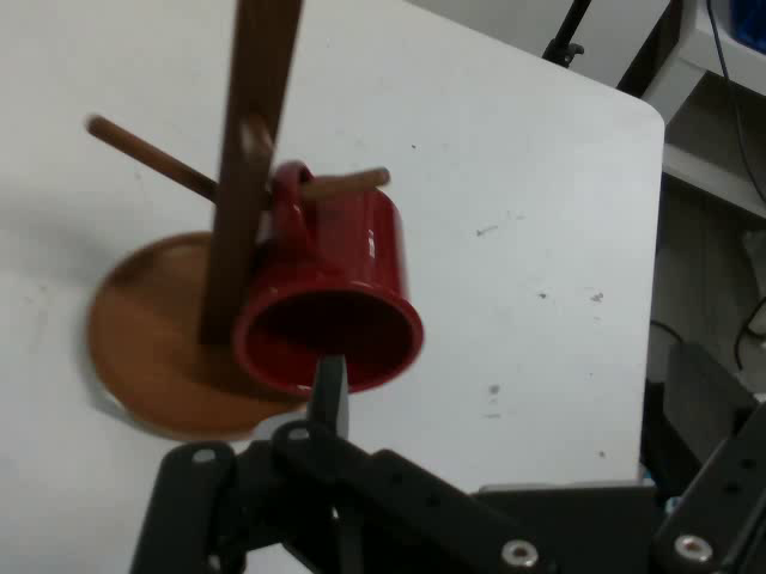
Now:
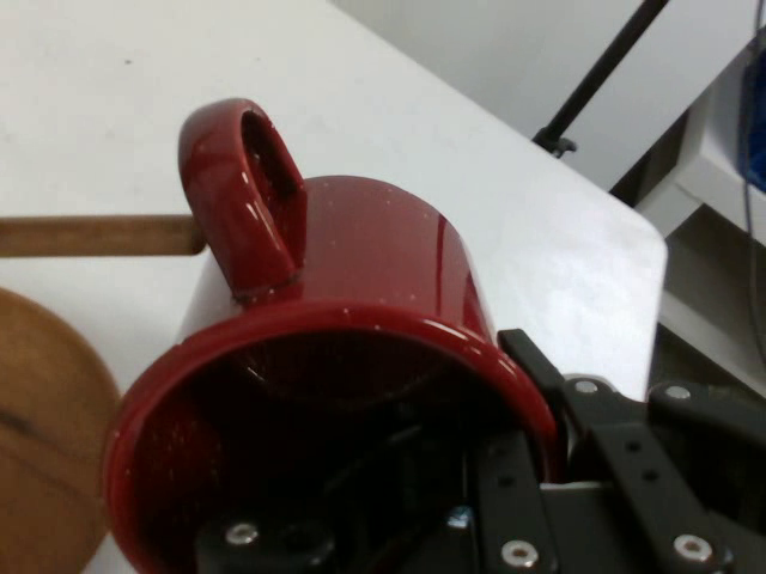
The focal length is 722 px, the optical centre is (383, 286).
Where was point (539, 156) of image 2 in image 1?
[549, 68]
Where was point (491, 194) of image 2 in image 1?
[517, 109]
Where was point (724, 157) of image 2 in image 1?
[718, 26]
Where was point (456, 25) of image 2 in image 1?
out of view
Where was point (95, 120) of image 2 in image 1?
hidden
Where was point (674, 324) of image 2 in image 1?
[702, 183]
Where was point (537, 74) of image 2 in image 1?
out of view
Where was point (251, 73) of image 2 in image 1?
[325, 57]
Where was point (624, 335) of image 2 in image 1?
[635, 195]
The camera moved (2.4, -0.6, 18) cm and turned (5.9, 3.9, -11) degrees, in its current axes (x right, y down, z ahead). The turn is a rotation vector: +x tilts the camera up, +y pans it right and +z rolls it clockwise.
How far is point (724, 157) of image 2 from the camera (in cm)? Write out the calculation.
Match in image 1: (718, 26)
Lens distortion: small
Without the rotation = (718, 26) rotated by (-5.9, -3.9, 11) degrees = (686, 173)
Parallax in x = 686 − 724 = -38 px
Pixels from centre = 686 − 383 = 303 px
Depth = (focal length × move right − pixels from centre × move ahead) / parallax = (722 × 2.4 − 303 × 18) / (-38) = (1732.8 − 5454) / (-38) = -3721.2 / (-38) = 97.9 cm
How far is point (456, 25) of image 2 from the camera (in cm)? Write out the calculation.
Match in image 1: out of view, so can't triangulate
Depth by eye ≈ 89.0 cm
